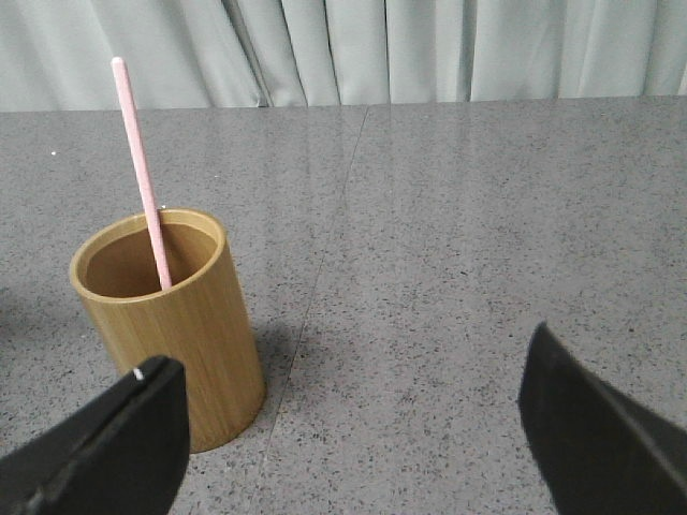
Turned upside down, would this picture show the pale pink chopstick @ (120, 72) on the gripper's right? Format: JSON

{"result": "yes"}

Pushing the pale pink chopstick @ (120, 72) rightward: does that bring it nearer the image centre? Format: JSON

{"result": "yes"}

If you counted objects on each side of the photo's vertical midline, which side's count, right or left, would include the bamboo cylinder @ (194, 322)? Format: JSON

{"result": "left"}

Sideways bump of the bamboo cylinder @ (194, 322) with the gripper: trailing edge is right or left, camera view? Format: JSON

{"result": "right"}

